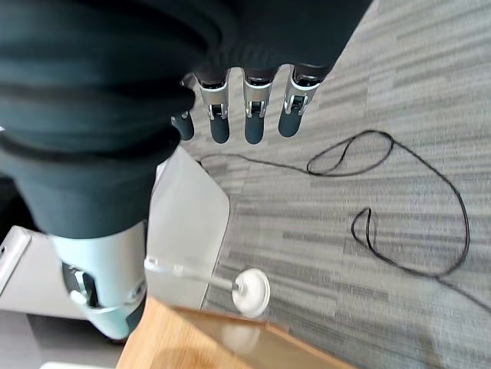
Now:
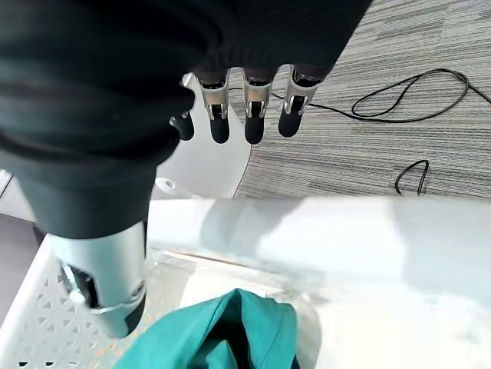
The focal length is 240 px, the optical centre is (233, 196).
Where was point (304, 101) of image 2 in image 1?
on the gripper
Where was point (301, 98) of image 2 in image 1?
on the gripper
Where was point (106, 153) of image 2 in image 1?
on the gripper
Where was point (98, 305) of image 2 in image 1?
on the gripper
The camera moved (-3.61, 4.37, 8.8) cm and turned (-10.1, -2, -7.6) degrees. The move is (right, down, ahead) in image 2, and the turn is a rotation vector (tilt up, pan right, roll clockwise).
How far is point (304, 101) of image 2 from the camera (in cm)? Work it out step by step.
Same point in image 1: it moves with the camera, so can't triangulate
Depth ≈ 15.7 cm
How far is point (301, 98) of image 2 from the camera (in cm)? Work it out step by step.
Same point in image 1: it moves with the camera, so can't triangulate
Depth ≈ 15.1 cm
